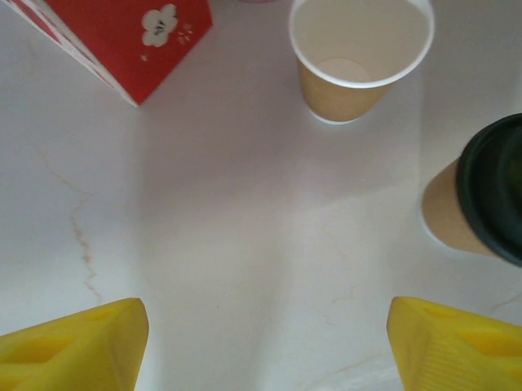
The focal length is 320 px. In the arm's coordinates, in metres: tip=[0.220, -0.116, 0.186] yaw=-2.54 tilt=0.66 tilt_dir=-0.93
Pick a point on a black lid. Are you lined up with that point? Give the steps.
Black lid: at (490, 162)
Spot straight below the gripper: (272, 281)
Gap right in the picture ≈ 0.117 m
Gap up in the picture ≈ 0.065 m
Picture right, in the arm's axes = (cos(yaw), sin(yaw)) = (cos(-2.54), sin(-2.54)) = (-0.824, -0.566)
Picture up, in the arm's axes = (-sin(yaw), cos(yaw)) = (0.566, -0.824)
Move = gap right × picture right + gap up × picture up = 0.117 × (-0.824, -0.566) + 0.065 × (0.566, -0.824) = (-0.060, -0.120) m
New position = tip + move = (0.220, -0.116) + (-0.060, -0.120) = (0.160, -0.236) m
Length of the move = √((-0.060)² + (-0.120)²) = 0.134 m
Lined up (within 0.02 m)? 0.134 ≥ 0.02, so no
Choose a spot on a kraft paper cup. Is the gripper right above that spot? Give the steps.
Kraft paper cup: at (354, 46)
Spot straight below the gripper: (272, 281)
Gap right in the picture ≈ 0.072 m
Gap up in the picture ≈ 0.190 m
Picture right, in the arm's axes = (cos(yaw), sin(yaw)) = (cos(-2.54), sin(-2.54)) = (-0.824, -0.566)
Picture up, in the arm's axes = (-sin(yaw), cos(yaw)) = (0.566, -0.824)
Move = gap right × picture right + gap up × picture up = 0.072 × (-0.824, -0.566) + 0.190 × (0.566, -0.824) = (0.048, -0.197) m
New position = tip + move = (0.220, -0.116) + (0.048, -0.197) = (0.268, -0.313) m
Length of the move = √(0.048² + (-0.197)²) = 0.203 m
Lined up (within 0.02 m)? 0.203 ≥ 0.02, so no
